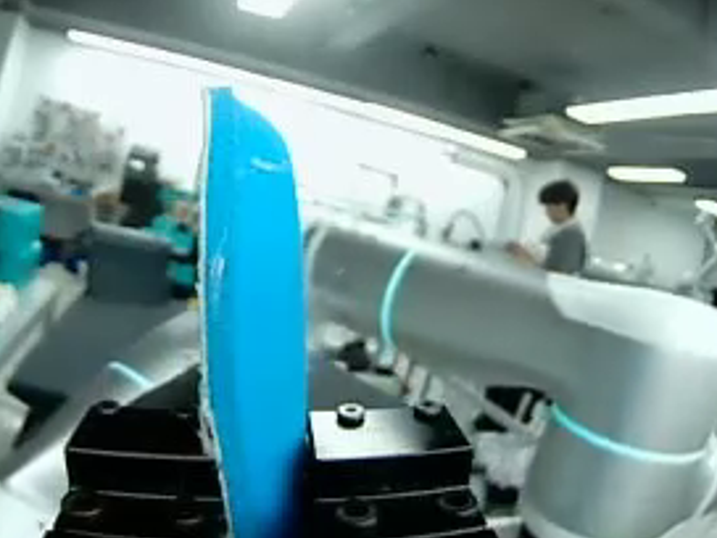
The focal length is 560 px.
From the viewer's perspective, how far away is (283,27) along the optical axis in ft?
14.95

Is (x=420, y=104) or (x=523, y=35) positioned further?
(x=420, y=104)

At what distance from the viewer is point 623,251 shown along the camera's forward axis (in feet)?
18.18

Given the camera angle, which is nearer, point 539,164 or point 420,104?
point 420,104

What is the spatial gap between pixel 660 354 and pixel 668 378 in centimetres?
1.6

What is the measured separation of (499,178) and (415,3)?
97.21 inches

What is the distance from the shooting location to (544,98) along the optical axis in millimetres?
5002

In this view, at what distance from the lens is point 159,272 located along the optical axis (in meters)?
2.24

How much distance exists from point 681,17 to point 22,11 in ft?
17.22

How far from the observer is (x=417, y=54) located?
490.1 centimetres

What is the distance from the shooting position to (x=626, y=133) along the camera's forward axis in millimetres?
5177

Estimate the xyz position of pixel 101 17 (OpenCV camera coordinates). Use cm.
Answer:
(-221.5, -215.0, 410.9)

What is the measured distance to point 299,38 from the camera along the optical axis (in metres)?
4.59

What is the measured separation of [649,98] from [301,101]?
2992 millimetres

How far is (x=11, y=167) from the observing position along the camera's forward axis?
4048 mm

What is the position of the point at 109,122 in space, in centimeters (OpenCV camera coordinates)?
(-216.2, -123.5, 438.7)

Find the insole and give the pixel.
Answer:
(251, 483)

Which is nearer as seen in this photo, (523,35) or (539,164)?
(523,35)
